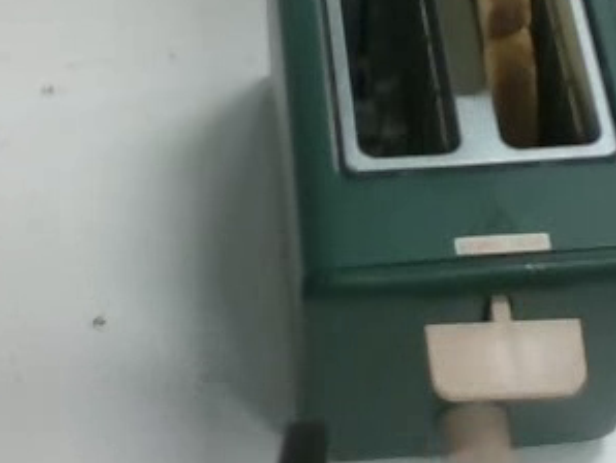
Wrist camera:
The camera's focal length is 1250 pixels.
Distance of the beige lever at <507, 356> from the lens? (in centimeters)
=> 39.6 centimeters
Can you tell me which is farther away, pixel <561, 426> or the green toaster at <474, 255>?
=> Pixel <561, 426>
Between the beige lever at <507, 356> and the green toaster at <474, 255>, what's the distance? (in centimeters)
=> 3.4 centimeters
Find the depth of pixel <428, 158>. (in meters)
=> 0.421 meters
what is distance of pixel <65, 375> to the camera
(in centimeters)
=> 55.7 centimeters
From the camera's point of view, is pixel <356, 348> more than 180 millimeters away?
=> Yep
